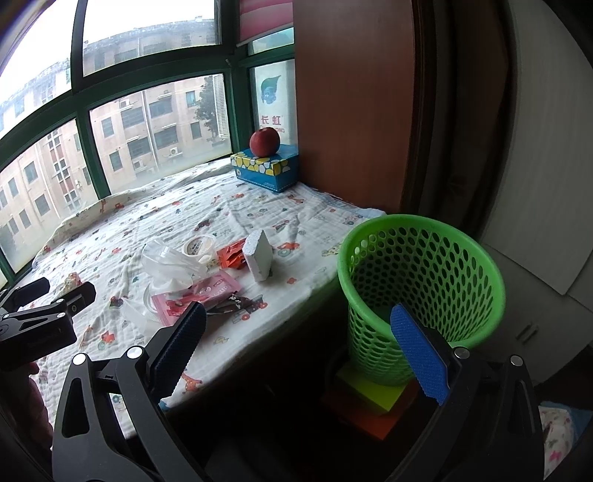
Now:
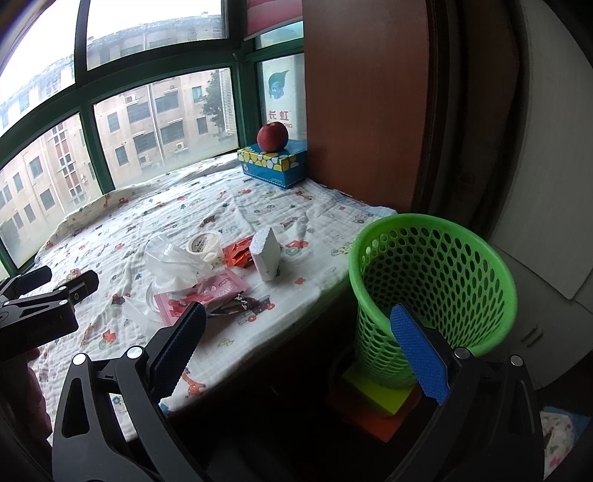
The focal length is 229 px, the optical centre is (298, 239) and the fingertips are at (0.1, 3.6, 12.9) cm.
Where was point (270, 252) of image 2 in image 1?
[263, 254]
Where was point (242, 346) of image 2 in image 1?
[237, 343]
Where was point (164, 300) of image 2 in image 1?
[161, 300]
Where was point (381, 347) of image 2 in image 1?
[372, 344]
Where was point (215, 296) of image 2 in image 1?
[210, 296]
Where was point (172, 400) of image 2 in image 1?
[171, 398]
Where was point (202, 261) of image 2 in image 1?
[198, 263]
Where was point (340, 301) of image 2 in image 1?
[331, 300]
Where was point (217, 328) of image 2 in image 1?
[212, 327]
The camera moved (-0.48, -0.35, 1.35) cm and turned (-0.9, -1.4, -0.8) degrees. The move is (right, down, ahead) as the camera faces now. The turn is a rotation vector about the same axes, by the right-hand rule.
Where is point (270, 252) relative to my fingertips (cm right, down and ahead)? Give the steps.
In image 1: (263, 254)
Lens distortion: small
Corrected for the turn = (263, 254) rotated by (0.9, 1.4, 0.8) degrees = (269, 250)
Parallax in y = 250 − 252 = -2 px, too small to triangulate
Depth by eye ≈ 32.7 cm
Right of the camera = (x − centre x) × depth ÷ focal length = (270 − 298) × 32.7 ÷ 229 = -4.0 cm
Down from the camera = (y − centre y) × depth ÷ focal length = (252 − 239) × 32.7 ÷ 229 = 1.9 cm
From the fingertips = (right, down, depth) − fingertips = (-4.0, 1.9, 32.7) − (0.1, 3.6, 12.9) = (-4.1, -1.7, 19.8) cm
Between the fingers? no
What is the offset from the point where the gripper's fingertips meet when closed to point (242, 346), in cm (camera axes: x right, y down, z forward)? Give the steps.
In image 1: (237, 343)
Lens distortion: too large to triangulate
Depth by eye ≈ 24.5 cm
Right of the camera ≈ -6.7 cm
Down from the camera ≈ 12.7 cm
From the fingertips = (right, down, depth) − fingertips = (-6.7, 12.7, 24.5) − (0.1, 3.6, 12.9) = (-6.8, 9.1, 11.6) cm
Between the fingers? no
